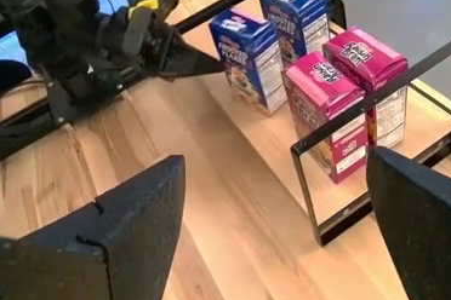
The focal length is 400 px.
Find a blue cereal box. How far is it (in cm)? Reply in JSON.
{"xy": [244, 33], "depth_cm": 42.1}
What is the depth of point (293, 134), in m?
0.47
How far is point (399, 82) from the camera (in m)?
0.31
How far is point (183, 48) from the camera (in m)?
0.47
